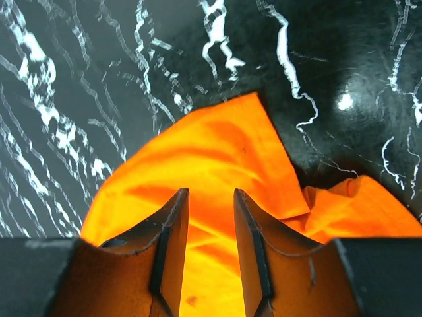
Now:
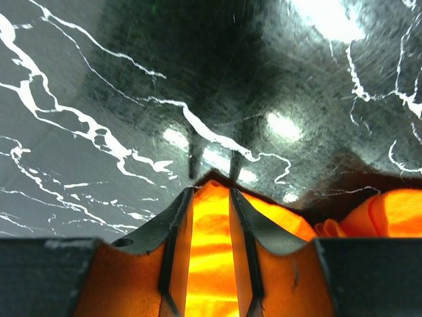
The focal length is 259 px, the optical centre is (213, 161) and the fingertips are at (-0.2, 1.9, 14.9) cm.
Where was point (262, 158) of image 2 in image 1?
[302, 98]
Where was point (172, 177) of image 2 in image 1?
[232, 78]
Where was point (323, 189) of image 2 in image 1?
[324, 154]
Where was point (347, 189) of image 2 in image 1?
[339, 165]
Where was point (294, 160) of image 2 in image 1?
[321, 114]
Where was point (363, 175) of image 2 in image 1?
[357, 157]
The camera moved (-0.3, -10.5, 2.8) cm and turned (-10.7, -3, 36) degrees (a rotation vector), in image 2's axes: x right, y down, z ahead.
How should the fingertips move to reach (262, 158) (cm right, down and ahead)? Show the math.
Match in image 1: (302, 98)
Lens distortion: small
Without the rotation = (302, 98) rotated by (10.7, 3, -36) degrees = (249, -5)
Shift in y = -5 - 158 = -163 px
Pixels from centre = -5 - 161 = -166 px
Depth = (focal length * move down - pixels from centre * move ahead) / shift = (259 * (-10.5) - (-166) * 2.8) / (-163) = (-2719.5 - (-464.8)) / (-163) = -2254.7 / (-163) = 13.8 cm
Right of the camera = (x - centre x) * depth / focal length = (262 - 213) * 13.8 / 259 = 2.6 cm
Down from the camera = (y - centre y) * depth / focal length = (158 - 161) * 13.8 / 259 = -0.2 cm
From the fingertips = (right, down, depth) - fingertips = (2.6, -0.2, 13.8) - (-0.2, 1.9, 14.9) = (2.8, -2.1, -1.1) cm
Between the fingers? no
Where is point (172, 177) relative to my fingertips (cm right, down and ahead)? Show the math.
Match in image 1: (232, 78)
Lens distortion: small
Without the rotation = (232, 78) rotated by (10.7, 3, -36) degrees = (175, 25)
Shift in y = 25 - 177 = -152 px
Pixels from centre = 25 - 161 = -136 px
Depth = (focal length * move down - pixels from centre * move ahead) / shift = (259 * (-10.5) - (-136) * 2.8) / (-152) = (-2719.5 - (-380.8)) / (-152) = -2338.7 / (-152) = 15.4 cm
Right of the camera = (x - centre x) * depth / focal length = (172 - 213) * 15.4 / 259 = -2.4 cm
Down from the camera = (y - centre y) * depth / focal length = (177 - 161) * 15.4 / 259 = 1.0 cm
From the fingertips = (right, down, depth) - fingertips = (-2.4, 1.0, 15.4) - (-0.2, 1.9, 14.9) = (-2.2, -0.9, 0.5) cm
Between the fingers? maybe
